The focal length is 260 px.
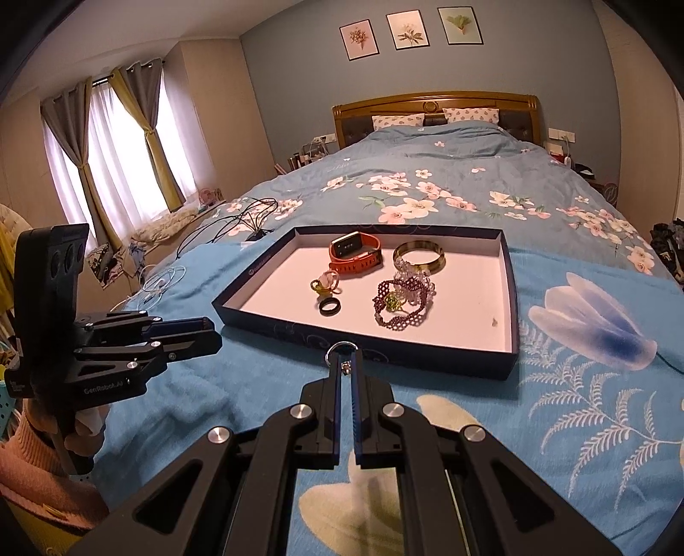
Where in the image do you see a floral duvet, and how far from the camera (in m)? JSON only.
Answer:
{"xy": [449, 188], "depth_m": 0.748}

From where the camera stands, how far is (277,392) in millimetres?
201

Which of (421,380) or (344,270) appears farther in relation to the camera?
(344,270)

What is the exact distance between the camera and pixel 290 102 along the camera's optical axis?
2153 mm

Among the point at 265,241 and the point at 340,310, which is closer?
the point at 340,310

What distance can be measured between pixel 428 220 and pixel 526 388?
442 mm

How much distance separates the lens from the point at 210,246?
51.8cm

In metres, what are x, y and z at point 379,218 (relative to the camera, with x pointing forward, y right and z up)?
(0.551, 0.078, 0.169)

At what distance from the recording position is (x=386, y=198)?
0.616m

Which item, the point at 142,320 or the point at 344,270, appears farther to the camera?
the point at 344,270

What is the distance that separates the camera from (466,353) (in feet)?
0.520

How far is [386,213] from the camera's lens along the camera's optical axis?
56.2cm

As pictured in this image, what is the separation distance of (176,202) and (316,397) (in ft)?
8.962

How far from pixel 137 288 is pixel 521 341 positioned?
230.4cm

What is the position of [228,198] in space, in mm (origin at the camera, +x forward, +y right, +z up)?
(2360, -1164, 998)

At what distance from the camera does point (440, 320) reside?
0.730 ft

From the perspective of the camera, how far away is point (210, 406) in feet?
0.648

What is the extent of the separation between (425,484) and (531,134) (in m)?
2.307
